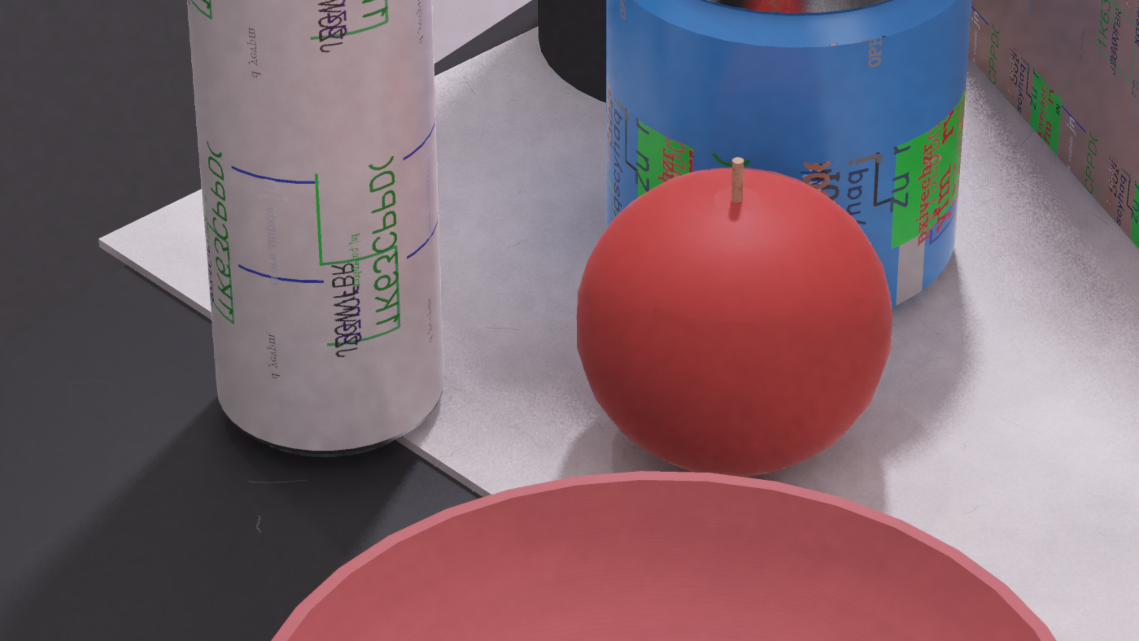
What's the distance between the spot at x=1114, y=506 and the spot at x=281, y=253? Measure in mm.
Approx. 196 millimeters.
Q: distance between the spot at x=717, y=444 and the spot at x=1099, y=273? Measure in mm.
Approx. 143 millimeters.
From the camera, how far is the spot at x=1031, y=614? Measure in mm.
Approx. 706 millimeters.
